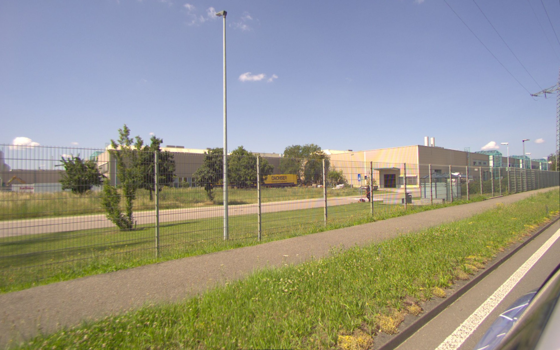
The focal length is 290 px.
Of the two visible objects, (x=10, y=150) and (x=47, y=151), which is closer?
(x=10, y=150)

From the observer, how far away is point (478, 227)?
7.22m

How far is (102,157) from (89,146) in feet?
0.96

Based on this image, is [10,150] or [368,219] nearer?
[10,150]

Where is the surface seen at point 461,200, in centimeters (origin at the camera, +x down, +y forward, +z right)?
(149, 1534, 982)

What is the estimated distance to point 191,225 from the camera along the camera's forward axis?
44.8 ft

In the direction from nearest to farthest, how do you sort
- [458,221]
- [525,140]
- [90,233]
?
[458,221] < [90,233] < [525,140]

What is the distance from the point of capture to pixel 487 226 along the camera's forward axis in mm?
7426

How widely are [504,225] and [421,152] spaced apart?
70.9 metres

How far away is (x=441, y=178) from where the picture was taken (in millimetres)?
14350

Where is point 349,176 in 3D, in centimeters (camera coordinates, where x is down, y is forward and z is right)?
(15, 963, 244)

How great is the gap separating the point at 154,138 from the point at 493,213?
31564 mm

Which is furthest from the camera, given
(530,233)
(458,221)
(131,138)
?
(131,138)

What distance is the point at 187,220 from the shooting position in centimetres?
1724

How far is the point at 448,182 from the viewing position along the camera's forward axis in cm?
1478

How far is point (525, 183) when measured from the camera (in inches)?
1038

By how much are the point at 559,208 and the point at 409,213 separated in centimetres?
573

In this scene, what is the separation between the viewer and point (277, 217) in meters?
16.8

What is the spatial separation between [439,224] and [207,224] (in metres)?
9.89

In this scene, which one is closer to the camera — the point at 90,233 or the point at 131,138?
the point at 90,233

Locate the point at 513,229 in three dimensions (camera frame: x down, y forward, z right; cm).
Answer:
(131, 687, 563)

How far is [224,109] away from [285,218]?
817cm

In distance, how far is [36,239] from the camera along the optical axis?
446 inches
